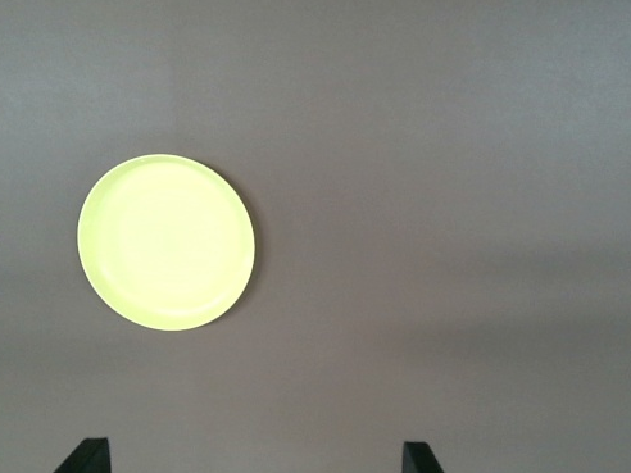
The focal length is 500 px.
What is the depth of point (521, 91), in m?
0.48
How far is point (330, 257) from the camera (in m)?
0.53
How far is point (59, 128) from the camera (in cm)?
50.7
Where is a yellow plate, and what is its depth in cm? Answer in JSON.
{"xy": [164, 227], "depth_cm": 52.2}
